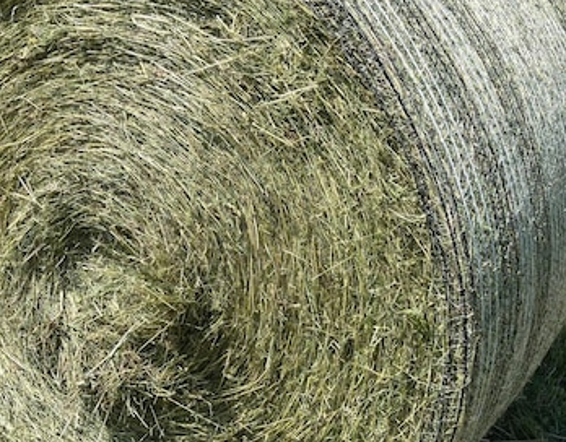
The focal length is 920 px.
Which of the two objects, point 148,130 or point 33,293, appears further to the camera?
point 33,293

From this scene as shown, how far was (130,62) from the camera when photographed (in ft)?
8.04

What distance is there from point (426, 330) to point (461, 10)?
81 centimetres

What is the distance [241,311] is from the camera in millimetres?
2449

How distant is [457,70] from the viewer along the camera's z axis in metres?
2.13

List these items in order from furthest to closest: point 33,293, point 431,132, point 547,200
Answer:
point 33,293 > point 547,200 > point 431,132

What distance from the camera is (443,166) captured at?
197cm

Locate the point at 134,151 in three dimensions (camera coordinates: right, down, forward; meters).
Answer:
(-0.40, -0.19, 2.50)

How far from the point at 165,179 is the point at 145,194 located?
0.09 metres

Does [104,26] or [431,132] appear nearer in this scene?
[431,132]

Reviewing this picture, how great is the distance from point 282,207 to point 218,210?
203 mm

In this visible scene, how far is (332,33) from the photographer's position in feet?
6.56

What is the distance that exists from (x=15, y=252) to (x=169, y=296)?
26.1 inches

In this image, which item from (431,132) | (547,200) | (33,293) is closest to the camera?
(431,132)

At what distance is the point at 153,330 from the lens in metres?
2.59

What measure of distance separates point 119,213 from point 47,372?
715 mm

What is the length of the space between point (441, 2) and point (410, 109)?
16.9 inches

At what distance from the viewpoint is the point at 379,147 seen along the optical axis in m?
2.01

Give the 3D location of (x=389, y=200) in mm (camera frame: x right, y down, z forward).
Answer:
(238, -46, 2042)

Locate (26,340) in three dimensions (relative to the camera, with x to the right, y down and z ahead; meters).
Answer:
(-0.83, 0.39, 3.01)

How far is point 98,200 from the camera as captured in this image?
264cm

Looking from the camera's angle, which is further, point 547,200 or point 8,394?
point 8,394

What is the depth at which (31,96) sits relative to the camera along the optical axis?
270 cm
